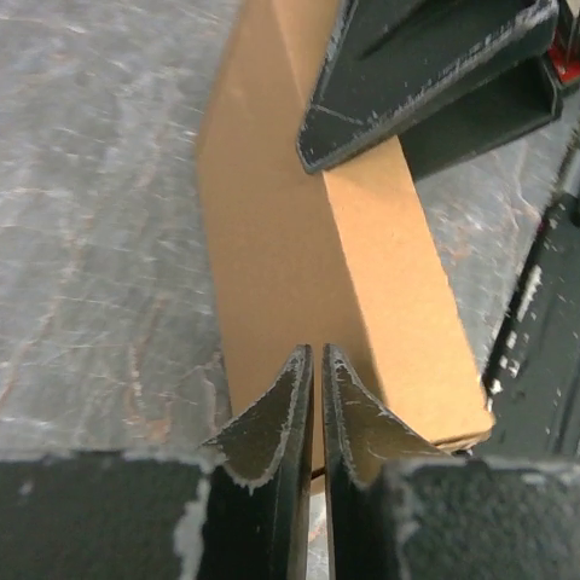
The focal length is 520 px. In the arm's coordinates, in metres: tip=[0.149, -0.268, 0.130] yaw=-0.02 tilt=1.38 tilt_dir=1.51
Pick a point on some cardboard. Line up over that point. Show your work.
Cardboard: at (328, 271)
Where the gripper would land: (267, 445)
Gap right in the image ≈ 0.003 m
Gap up in the image ≈ 0.028 m
Image right, in the arm's axes = (cos(yaw), sin(yaw)) = (cos(-0.02), sin(-0.02)) = (1.000, -0.020)
Image up, in the arm's axes = (-sin(yaw), cos(yaw)) = (0.020, 1.000)
Move = gap right * image right + gap up * image up = 0.003 * (1.000, -0.020) + 0.028 * (0.020, 1.000) = (0.004, 0.028) m
New position = tip + move = (0.149, -0.268) + (0.004, 0.028) = (0.153, -0.240) m
Length of the move = sqrt(0.004^2 + 0.028^2) = 0.028 m
Lined up before moving (within 0.02 m)? 0.028 >= 0.02, so no
